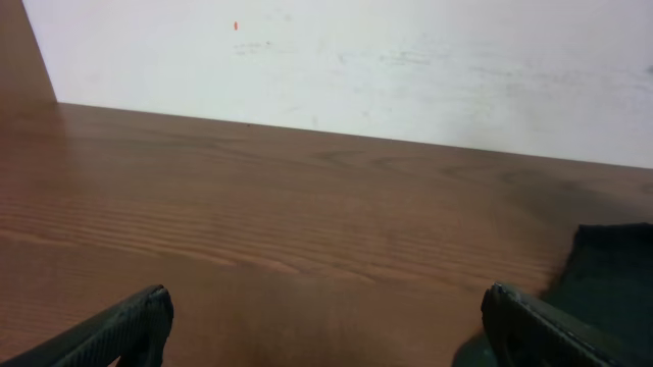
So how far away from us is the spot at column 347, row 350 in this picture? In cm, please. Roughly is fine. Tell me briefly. Estimated at 26 cm.
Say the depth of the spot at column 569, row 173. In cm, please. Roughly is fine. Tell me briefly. Depth: 56 cm.
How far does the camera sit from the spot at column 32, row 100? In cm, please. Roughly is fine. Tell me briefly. It's 59 cm away.
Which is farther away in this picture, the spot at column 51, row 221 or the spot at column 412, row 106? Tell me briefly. The spot at column 412, row 106 is further.
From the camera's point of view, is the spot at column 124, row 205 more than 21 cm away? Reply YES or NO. YES.
